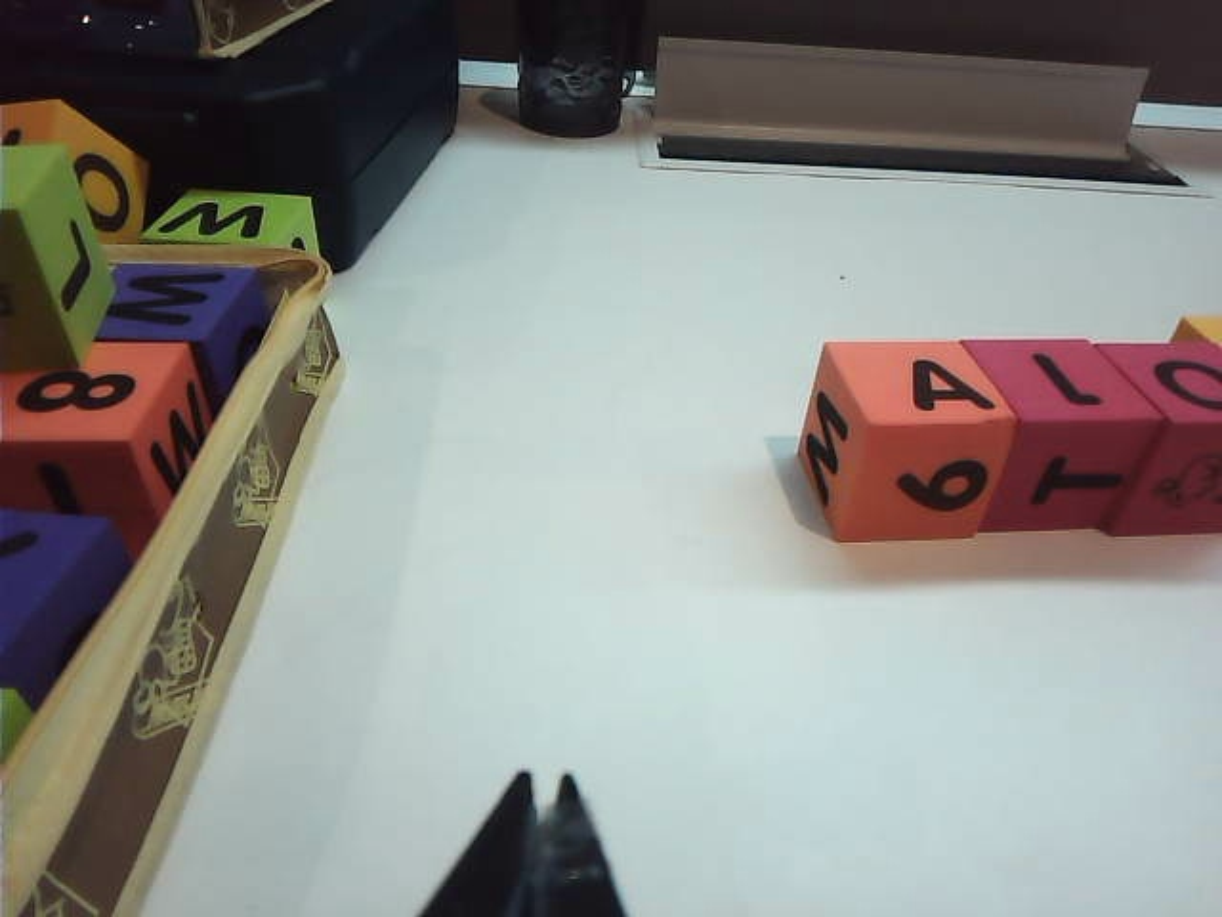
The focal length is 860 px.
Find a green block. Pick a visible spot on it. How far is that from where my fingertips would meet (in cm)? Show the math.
Where the fingertips would meet: at (542, 808), depth ≈ 9.5 cm
Green block: at (58, 287), depth ≈ 25.5 cm
Forward = object depth − fingertip depth = 25.5 − 9.5 = 16.0 cm
Right of the fingertips ≈ -15.7 cm
Down from the fingertips ≈ -8.9 cm
Total distance = √(forward² + right² + down²) = √(16.0² + (-15.7)² + (-8.9)²) = 24.1 cm
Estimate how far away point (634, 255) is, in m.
0.477
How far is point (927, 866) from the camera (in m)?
0.214
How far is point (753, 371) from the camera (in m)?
0.389
